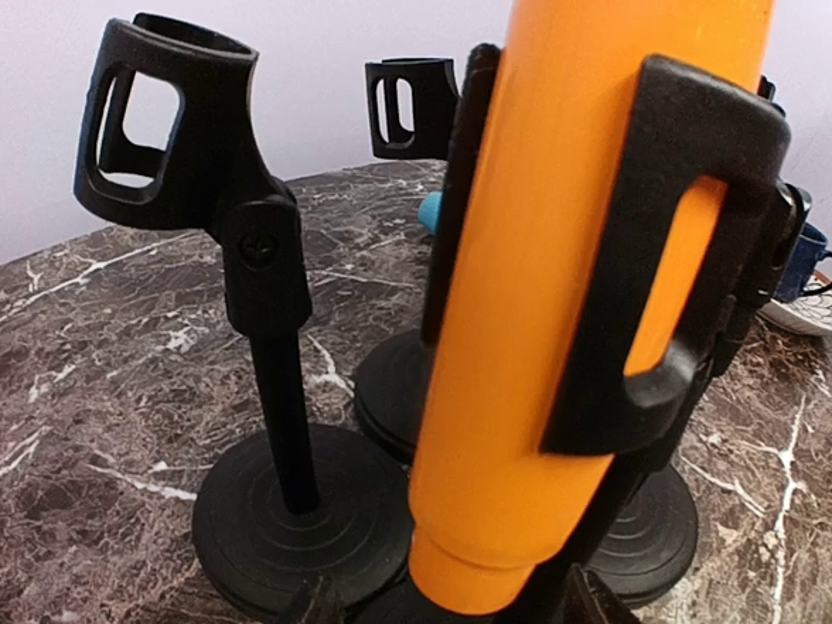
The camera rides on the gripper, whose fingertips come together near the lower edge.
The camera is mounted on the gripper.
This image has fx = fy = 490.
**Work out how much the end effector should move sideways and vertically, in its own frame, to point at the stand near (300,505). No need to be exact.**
The gripper should go 3 in to the left and 2 in down.

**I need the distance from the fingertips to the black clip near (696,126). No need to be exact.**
roughly 4 in

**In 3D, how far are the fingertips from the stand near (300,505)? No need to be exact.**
Around 5 in, I'd say.

